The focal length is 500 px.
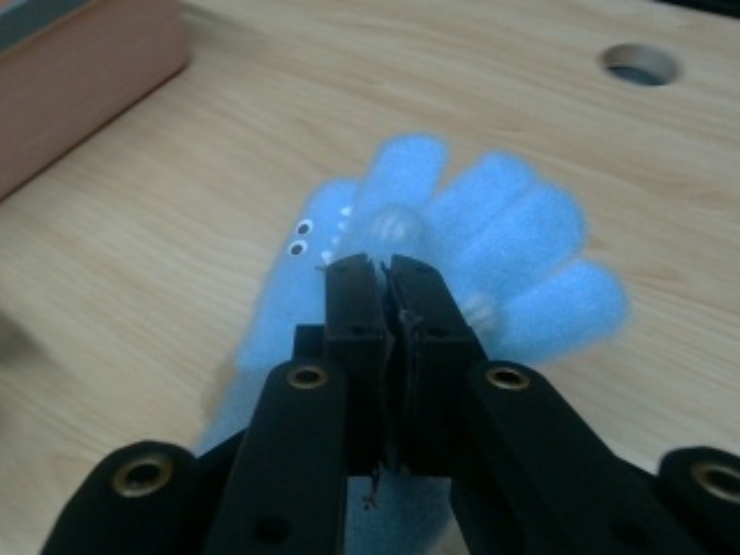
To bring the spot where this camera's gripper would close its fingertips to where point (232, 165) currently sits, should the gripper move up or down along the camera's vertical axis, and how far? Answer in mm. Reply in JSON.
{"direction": "up", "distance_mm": 73}

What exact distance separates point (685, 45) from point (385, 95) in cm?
21.3

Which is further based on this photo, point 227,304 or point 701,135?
point 701,135

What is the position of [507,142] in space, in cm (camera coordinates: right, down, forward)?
(8.1, -8.0, 30.5)

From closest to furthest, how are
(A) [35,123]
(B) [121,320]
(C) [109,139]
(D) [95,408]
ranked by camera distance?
(D) [95,408] < (B) [121,320] < (A) [35,123] < (C) [109,139]

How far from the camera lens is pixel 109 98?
0.993 ft

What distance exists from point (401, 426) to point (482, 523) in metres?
0.020

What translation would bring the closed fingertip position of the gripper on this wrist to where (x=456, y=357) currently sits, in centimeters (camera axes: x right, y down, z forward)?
(1.4, 0.6, -3.3)

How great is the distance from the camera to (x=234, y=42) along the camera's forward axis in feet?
1.205

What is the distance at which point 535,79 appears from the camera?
34.1 centimetres

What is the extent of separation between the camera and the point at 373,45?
0.365 m

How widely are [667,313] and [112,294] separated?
10.34 inches

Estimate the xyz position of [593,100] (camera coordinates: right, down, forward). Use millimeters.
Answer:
(140, -112, 328)

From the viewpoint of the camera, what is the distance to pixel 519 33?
0.374 metres

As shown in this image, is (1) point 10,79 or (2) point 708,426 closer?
(2) point 708,426

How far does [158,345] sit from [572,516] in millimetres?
210

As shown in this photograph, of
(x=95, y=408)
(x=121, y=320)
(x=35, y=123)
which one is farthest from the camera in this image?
(x=35, y=123)

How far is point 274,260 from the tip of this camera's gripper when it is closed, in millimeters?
149

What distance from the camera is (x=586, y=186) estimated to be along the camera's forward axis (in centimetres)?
28.5

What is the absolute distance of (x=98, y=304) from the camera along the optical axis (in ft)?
0.776

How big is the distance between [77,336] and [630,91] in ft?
1.163

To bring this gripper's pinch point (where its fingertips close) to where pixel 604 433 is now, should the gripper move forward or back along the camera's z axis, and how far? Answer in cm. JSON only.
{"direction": "forward", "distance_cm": 9.4}

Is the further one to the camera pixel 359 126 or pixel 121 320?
pixel 359 126

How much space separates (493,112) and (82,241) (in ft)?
0.836

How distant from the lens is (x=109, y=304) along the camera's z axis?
0.777 feet

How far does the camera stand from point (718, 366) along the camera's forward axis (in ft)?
0.736

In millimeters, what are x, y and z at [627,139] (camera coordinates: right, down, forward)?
(150, -81, 307)
